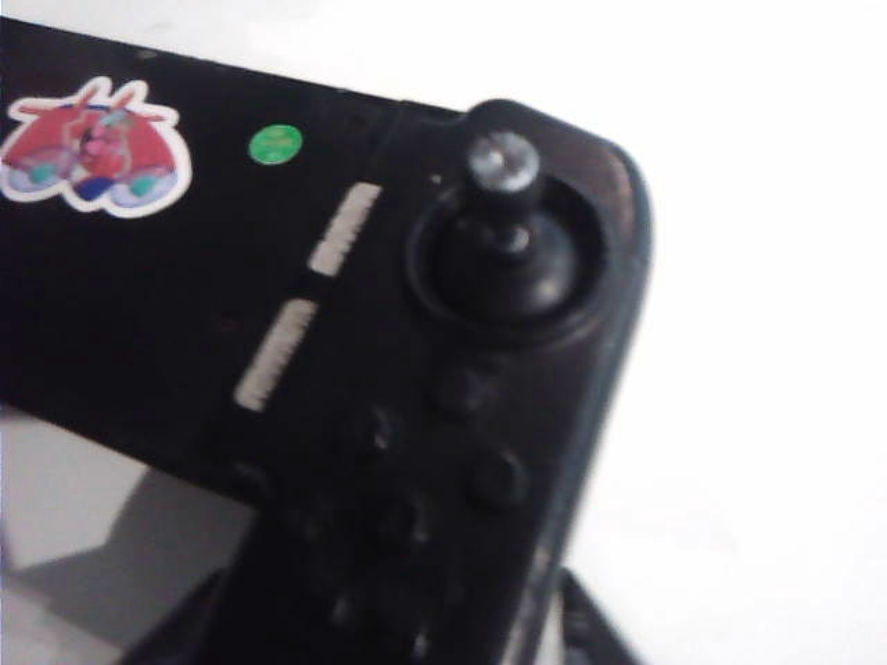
To center the gripper on the red cartoon sticker, go left or right? Use a full sentence. Answer: To line up with the red cartoon sticker, the gripper must shift left.
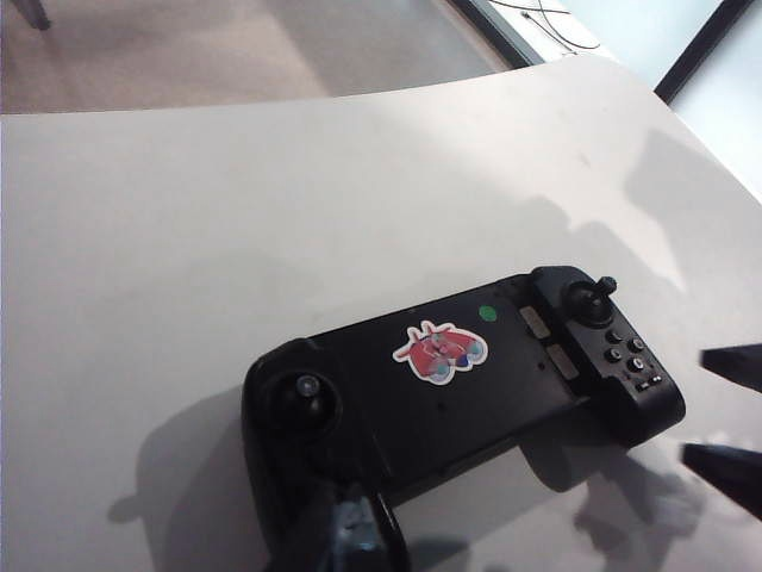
To center the gripper on the reddish sticker, go left or right? Use a full sentence. Answer: To line up with the reddish sticker, the gripper must shift right.
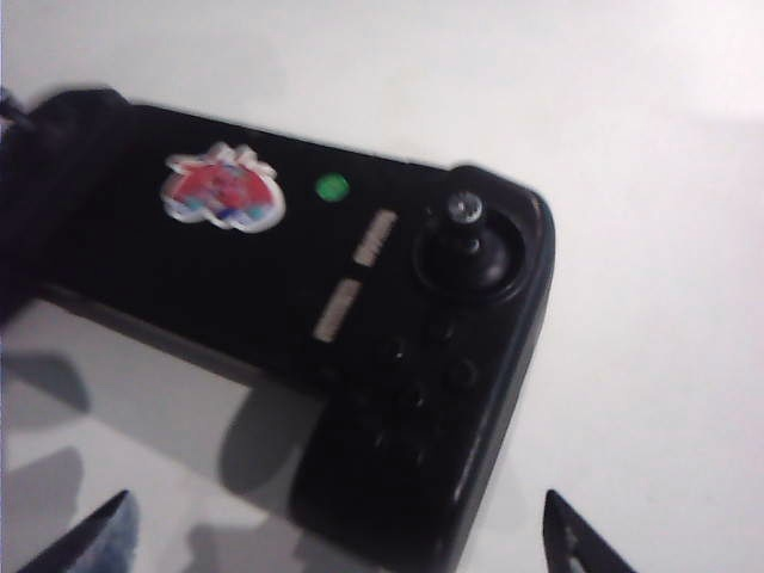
To center the gripper on the green light, go left or right? Use a full sentence. Answer: To line up with the green light, the gripper must shift left.
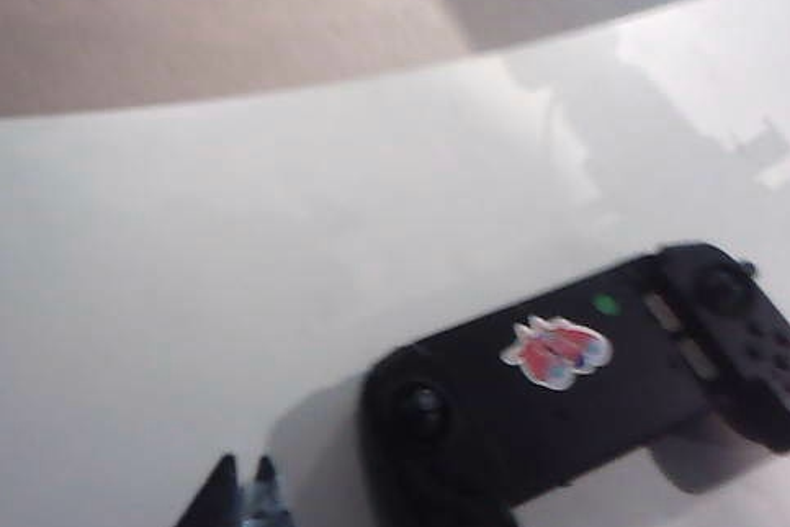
To center the gripper on the reddish sticker, go left or right? Use a full sentence. Answer: To line up with the reddish sticker, the gripper must shift right.
